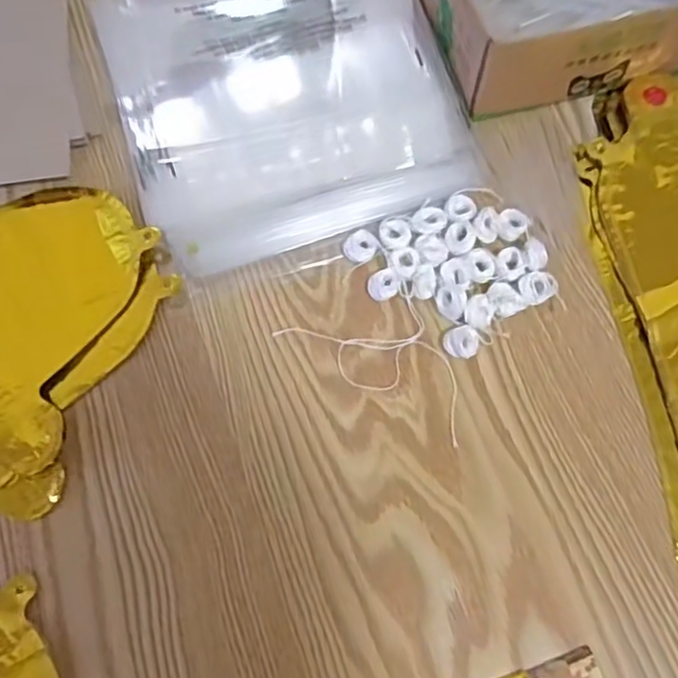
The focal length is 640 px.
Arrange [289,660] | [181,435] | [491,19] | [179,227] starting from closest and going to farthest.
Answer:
[289,660], [181,435], [179,227], [491,19]

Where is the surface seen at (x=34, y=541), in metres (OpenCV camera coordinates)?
(-0.165, 0.110, 0.346)

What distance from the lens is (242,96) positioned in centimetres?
43.5

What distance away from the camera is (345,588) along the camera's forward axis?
0.339 m

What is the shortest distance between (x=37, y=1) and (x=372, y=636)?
0.500 meters

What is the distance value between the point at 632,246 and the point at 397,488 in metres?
0.218

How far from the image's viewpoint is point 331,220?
416mm

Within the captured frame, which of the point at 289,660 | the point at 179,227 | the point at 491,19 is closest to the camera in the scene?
the point at 289,660

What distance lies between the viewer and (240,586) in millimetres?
339

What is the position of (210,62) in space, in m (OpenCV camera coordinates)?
(-0.090, -0.193, 0.446)

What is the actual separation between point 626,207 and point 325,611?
31.2 centimetres

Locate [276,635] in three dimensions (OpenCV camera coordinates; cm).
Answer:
(-3.2, 15.5, 33.2)

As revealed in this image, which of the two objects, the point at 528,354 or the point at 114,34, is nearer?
the point at 528,354

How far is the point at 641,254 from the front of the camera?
1.340 ft

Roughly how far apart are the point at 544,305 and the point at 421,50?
20.0 centimetres

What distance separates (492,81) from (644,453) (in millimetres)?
245

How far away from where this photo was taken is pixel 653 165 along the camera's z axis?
1.381 feet

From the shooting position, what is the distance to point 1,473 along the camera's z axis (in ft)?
1.155

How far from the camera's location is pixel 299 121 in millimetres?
431

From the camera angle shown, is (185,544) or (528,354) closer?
(185,544)

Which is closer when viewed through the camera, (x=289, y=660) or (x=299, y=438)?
(x=289, y=660)

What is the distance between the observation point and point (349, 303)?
0.397 meters
